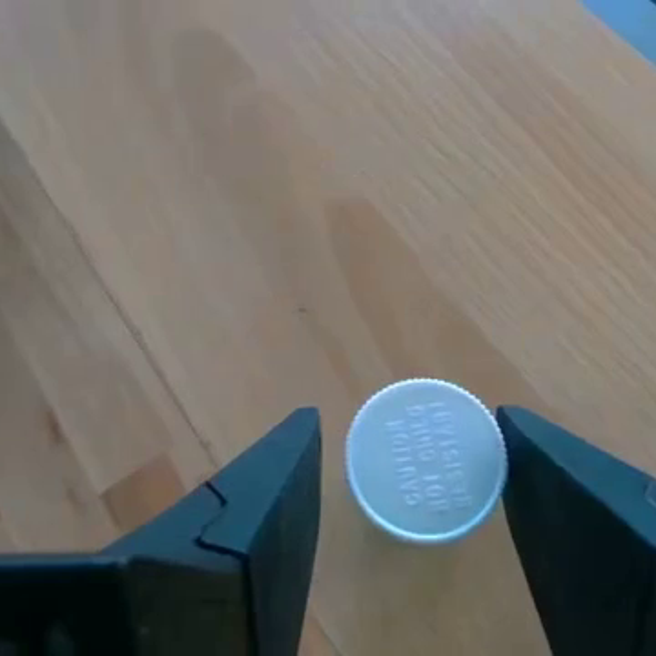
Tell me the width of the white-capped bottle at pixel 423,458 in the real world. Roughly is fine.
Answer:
0.03 m.
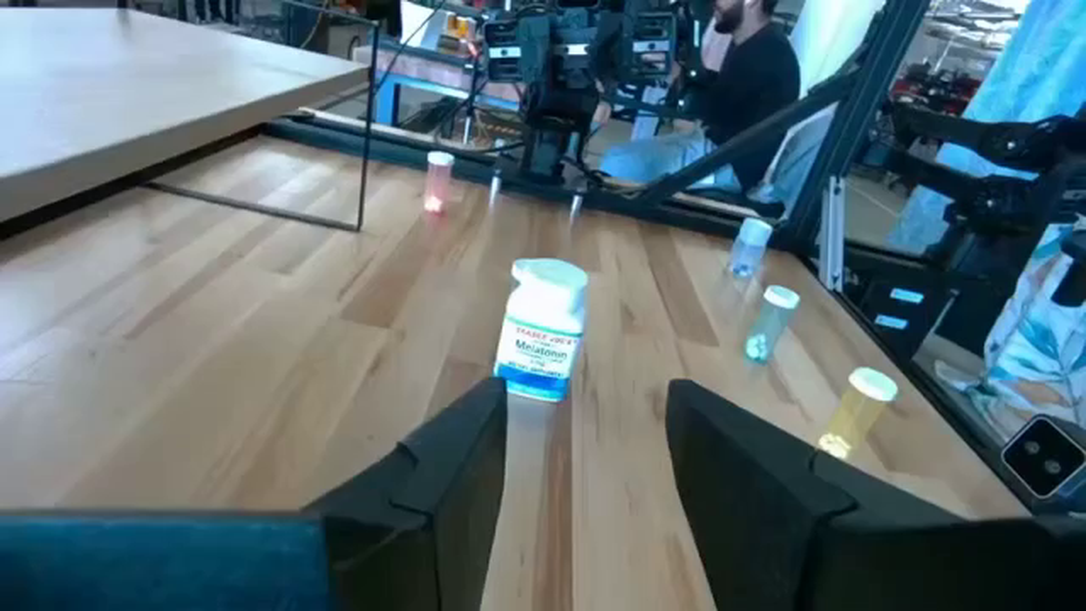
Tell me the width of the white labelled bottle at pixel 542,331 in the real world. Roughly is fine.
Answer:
0.05 m.
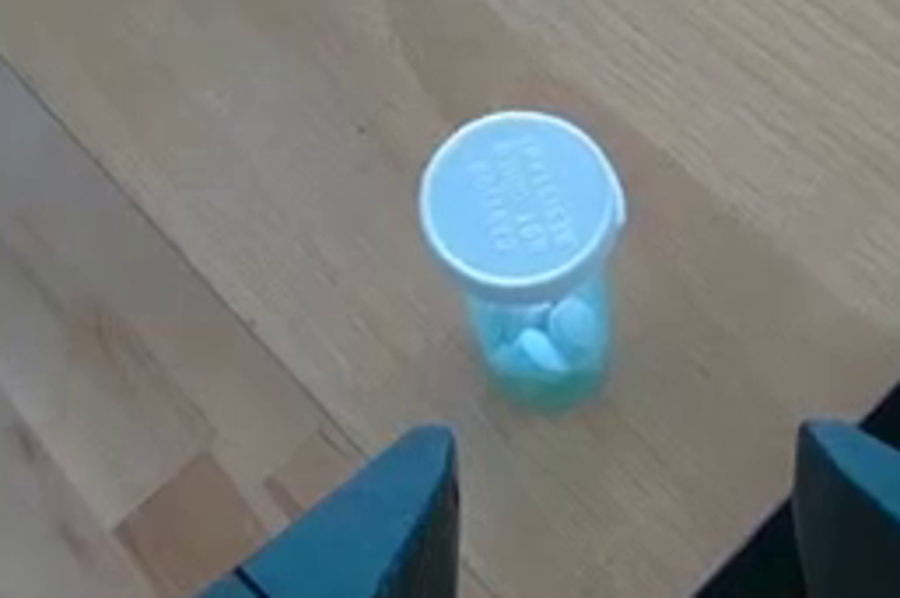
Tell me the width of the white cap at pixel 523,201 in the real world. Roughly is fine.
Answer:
0.03 m.
